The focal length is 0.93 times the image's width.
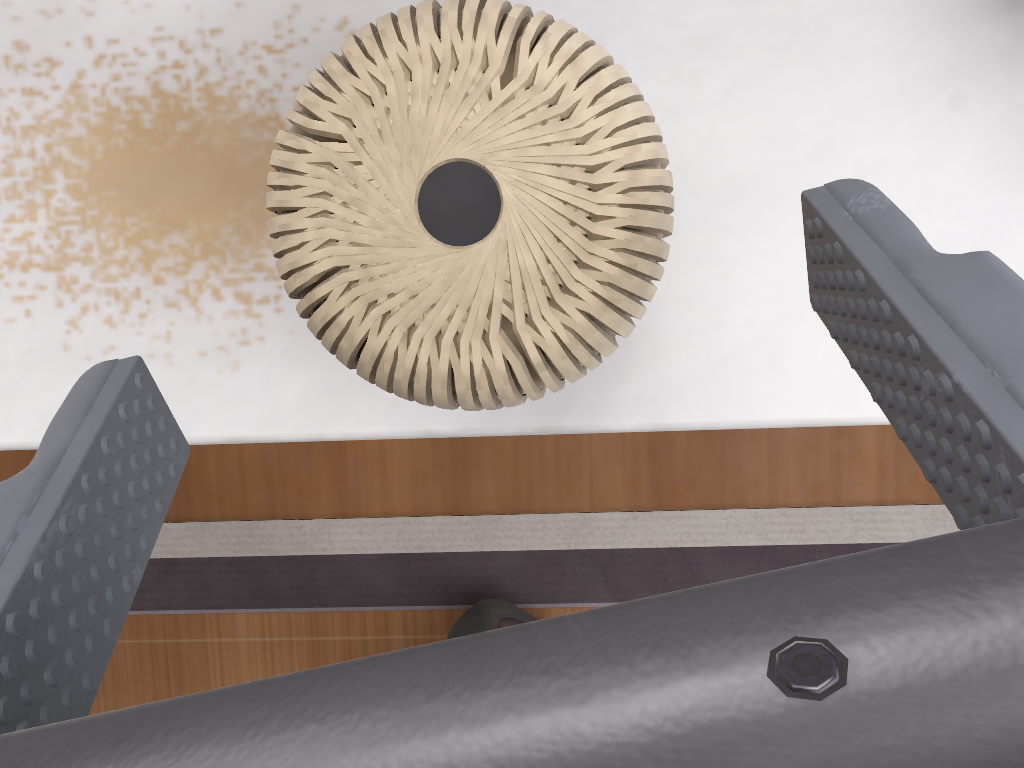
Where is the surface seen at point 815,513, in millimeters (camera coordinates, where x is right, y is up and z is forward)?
(321, -137, 1014)

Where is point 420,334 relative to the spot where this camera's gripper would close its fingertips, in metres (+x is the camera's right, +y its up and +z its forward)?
(-0.010, -0.001, 0.009)

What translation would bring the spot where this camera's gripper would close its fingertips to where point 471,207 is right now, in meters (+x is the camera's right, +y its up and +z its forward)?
(-0.001, 0.020, 0.007)

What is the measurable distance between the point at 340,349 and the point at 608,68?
6.6 cm

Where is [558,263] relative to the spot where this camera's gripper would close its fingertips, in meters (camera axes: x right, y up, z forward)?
(0.013, 0.011, 0.007)

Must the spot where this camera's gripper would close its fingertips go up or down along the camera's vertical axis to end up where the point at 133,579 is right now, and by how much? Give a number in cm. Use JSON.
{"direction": "down", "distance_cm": 3.6}

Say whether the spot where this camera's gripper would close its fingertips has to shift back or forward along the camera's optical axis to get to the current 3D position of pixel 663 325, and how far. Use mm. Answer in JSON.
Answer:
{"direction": "forward", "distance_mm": 78}

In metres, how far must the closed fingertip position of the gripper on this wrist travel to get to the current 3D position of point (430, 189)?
0.03

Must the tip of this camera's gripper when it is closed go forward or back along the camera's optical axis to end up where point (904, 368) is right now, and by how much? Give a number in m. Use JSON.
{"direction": "back", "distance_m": 0.039}

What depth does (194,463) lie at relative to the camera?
3.456ft

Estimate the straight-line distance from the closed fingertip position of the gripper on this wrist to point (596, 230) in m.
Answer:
0.03

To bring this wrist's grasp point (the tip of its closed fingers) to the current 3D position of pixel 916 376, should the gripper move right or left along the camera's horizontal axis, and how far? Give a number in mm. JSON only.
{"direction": "right", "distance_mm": 52}

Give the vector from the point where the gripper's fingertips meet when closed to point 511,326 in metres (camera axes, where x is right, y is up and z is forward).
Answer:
(0.006, 0.001, 0.012)

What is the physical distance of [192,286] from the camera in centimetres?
23.5

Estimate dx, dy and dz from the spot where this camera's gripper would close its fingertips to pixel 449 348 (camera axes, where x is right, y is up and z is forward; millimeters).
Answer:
(-5, -3, 10)

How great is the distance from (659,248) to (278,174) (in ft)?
0.22

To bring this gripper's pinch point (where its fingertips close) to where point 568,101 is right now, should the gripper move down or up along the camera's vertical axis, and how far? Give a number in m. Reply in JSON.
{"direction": "up", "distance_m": 0.037}

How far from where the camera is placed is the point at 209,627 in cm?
107.1

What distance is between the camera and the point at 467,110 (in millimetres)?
157

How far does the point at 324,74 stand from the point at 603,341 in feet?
0.22
